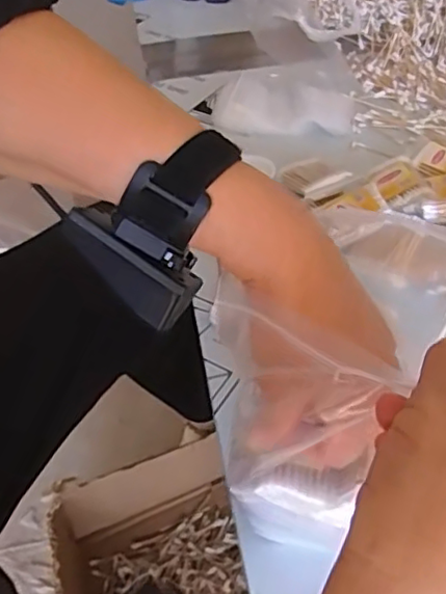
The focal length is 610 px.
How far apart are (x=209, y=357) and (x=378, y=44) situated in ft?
1.77

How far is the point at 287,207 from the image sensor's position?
0.932 feet

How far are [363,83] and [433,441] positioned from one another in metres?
0.65

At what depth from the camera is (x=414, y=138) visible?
0.66m

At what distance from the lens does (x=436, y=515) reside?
0.16 metres

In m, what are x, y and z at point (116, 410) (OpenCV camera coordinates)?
(-0.146, 0.154, 0.978)

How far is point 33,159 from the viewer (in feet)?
0.92

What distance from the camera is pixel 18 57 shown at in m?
0.26

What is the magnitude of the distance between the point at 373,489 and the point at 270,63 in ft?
2.42

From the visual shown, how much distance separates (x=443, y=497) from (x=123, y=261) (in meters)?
0.19

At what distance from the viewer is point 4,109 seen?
26.4 cm

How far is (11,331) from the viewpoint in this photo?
521 millimetres

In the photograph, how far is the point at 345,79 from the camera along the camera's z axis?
73.3 centimetres

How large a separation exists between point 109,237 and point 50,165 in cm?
4.5

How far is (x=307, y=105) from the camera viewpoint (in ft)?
2.23

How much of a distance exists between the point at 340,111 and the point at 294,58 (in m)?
0.15

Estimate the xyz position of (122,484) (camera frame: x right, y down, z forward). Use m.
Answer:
(-0.117, 0.221, 0.849)

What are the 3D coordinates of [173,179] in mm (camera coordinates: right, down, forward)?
(-21, -53, 268)
